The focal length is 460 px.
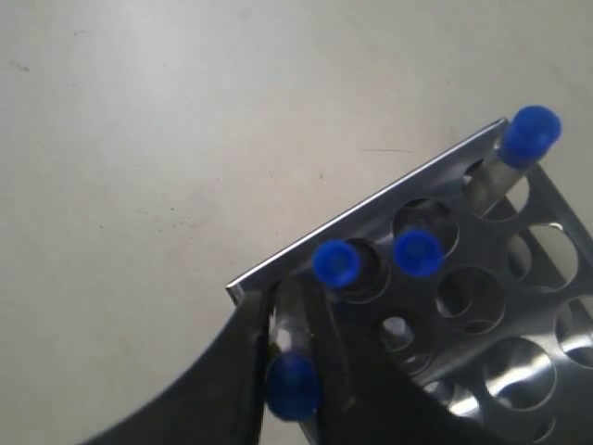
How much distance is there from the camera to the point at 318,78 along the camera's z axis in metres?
0.250

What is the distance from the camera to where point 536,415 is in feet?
0.468

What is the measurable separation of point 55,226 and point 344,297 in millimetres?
186

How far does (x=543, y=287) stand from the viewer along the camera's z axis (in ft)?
0.484

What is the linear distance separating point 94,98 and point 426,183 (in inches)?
8.01

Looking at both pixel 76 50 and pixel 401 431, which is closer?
pixel 401 431

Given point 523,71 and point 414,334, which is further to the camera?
point 523,71

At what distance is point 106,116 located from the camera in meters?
0.264

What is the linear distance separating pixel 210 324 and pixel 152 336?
3.2 cm

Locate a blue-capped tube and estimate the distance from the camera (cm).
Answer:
[292, 386], 9.2 cm

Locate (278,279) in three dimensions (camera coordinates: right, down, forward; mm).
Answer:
(-6, 26, 153)

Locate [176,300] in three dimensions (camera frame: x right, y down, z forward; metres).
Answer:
(-0.063, 0.052, 0.245)

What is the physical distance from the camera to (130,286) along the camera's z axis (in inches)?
9.80

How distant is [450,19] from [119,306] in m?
0.235

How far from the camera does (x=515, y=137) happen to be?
0.402ft

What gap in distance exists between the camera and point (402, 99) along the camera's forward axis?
243 millimetres

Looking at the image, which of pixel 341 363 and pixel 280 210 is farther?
pixel 280 210

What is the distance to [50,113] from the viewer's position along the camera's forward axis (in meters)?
0.269
